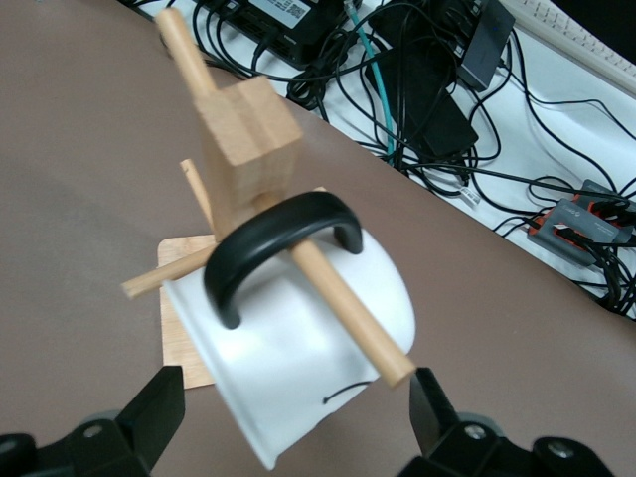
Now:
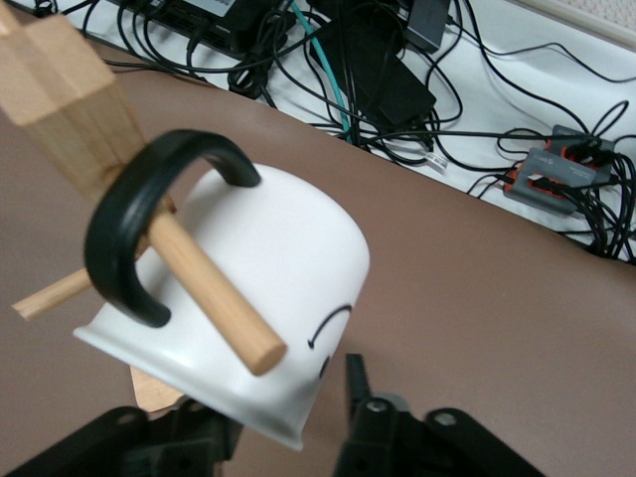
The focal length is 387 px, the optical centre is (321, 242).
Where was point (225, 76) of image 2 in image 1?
[285, 84]
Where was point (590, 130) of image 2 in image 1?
[619, 190]
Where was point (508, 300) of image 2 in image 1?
[518, 338]
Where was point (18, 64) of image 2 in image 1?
[234, 115]
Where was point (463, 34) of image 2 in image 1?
[511, 78]
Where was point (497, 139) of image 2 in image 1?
[529, 184]
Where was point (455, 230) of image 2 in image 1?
[478, 264]
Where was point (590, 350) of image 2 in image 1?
[588, 398]
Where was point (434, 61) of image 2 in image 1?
[480, 99]
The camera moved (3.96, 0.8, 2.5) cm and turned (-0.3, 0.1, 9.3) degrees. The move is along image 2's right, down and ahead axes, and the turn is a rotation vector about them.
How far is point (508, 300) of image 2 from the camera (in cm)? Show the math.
Match in image 1: (518, 338)
Lens distortion: small
With the camera's turn undone = (518, 338) rotated by (0.3, -0.1, -9.3) degrees = (530, 303)
Shift in x = 530 − 508 = 22 px
Pixels from centre = 530 − 321 = 209 px
Depth = (focal length × move right − pixels from centre × move ahead) / shift = (387 × 3.96 − 209 × 2.5) / 22 = (1532.52 − 522.5) / 22 = 1010.02 / 22 = 45.9 cm
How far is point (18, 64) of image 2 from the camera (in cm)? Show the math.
Match in image 1: (234, 115)
Lens distortion: small
With the camera's turn undone = (234, 115) rotated by (0.3, -0.1, -9.3) degrees = (214, 129)
Shift in x = 214 − 18 = 196 px
Pixels from centre = 214 − 321 = -107 px
Depth = (focal length × move right − pixels from centre × move ahead) / shift = (387 × 3.96 − (-107) × 2.5) / 196 = (1532.52 − (-267.5)) / 196 = 1800.02 / 196 = 9.2 cm
